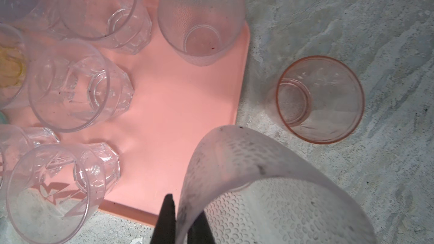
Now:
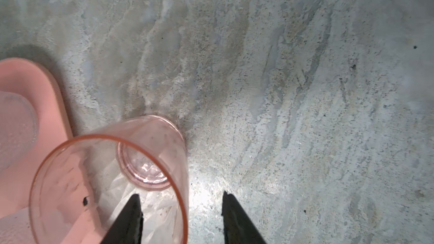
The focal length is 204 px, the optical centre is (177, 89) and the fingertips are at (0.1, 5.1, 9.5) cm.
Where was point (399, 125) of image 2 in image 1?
out of view
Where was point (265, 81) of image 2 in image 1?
[371, 94]
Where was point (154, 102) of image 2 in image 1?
[298, 75]
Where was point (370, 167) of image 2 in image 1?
[417, 172]
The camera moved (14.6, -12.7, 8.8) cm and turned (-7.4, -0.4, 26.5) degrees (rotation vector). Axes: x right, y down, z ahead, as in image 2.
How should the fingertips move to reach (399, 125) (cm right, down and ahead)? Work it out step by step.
Same point in image 1: out of view, so can't triangulate
Depth ≈ 14.4 cm
Right of the camera = (x - centre x) * depth / focal length = (399 - 177) * 14.4 / 204 = 15.7 cm
Down from the camera = (y - centre y) * depth / focal length = (125 - 89) * 14.4 / 204 = 2.5 cm
Offset = (right, down, depth) - fingertips = (15.7, 2.5, 14.4) - (0.1, 5.1, 9.5) = (15.6, -2.6, 4.9) cm
Would the fingertips close on that exact spot? no
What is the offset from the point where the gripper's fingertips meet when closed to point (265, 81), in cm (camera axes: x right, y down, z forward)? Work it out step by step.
Same point in image 1: (371, 94)
Lens distortion: small
With the camera's turn undone = (371, 94) rotated by (7.4, 0.4, -26.5) degrees = (355, -23)
Shift in y = -23 - 81 = -104 px
Pixels from centre = -23 - 89 = -112 px
Depth = (focal length * move down - pixels from centre * move ahead) / shift = (204 * (-12.7) - (-112) * 8.8) / (-104) = (-2590.8 - (-985.6)) / (-104) = -1605.2 / (-104) = 15.4 cm
Right of the camera = (x - centre x) * depth / focal length = (265 - 177) * 15.4 / 204 = 6.6 cm
Down from the camera = (y - centre y) * depth / focal length = (81 - 89) * 15.4 / 204 = -0.6 cm
Offset = (right, down, depth) - fingertips = (6.6, -0.6, 15.4) - (0.1, 5.1, 9.5) = (6.5, -5.7, 5.9) cm
Would the fingertips close on that exact spot? no
